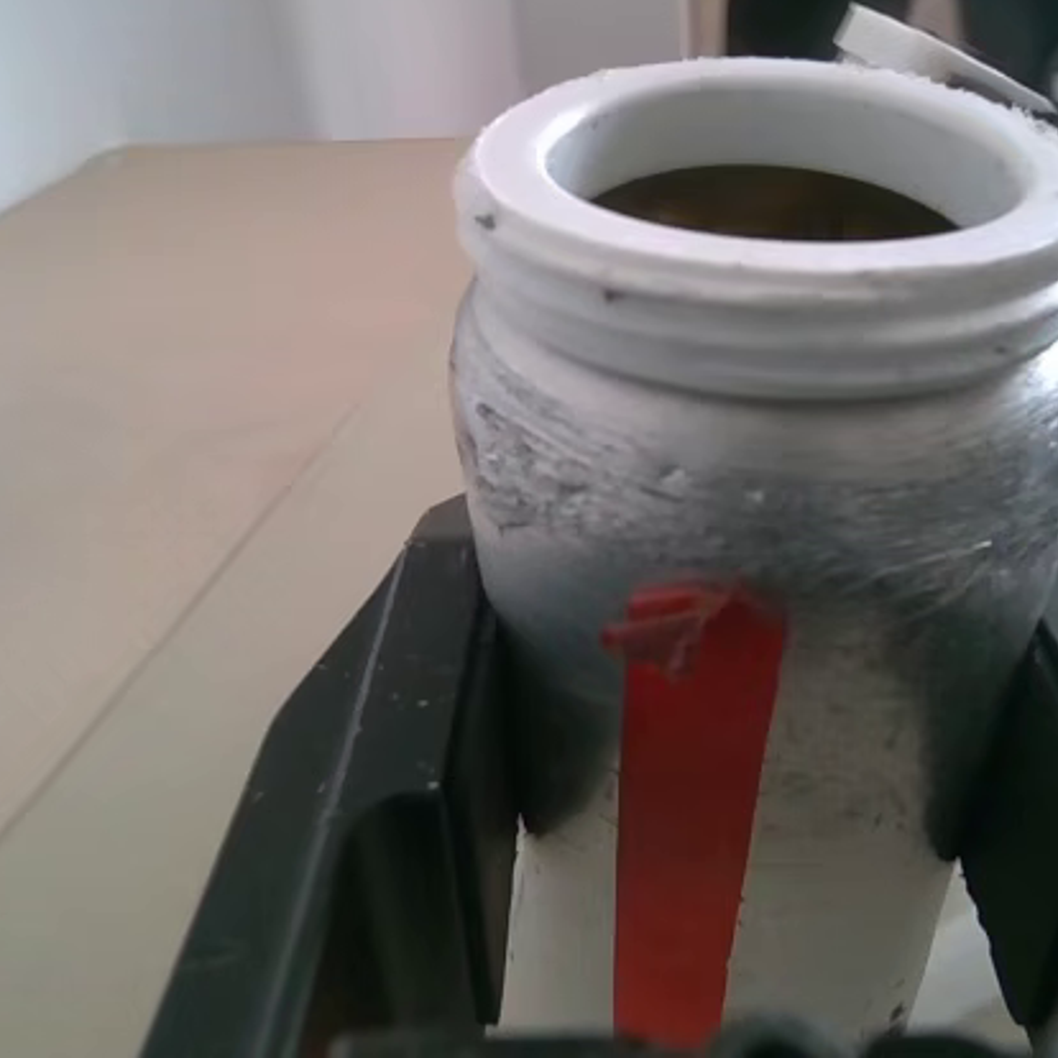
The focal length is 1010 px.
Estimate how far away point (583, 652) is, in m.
0.065
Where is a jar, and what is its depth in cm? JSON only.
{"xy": [819, 433], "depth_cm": 5.5}
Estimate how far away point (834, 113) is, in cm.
6.9
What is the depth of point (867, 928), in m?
0.077
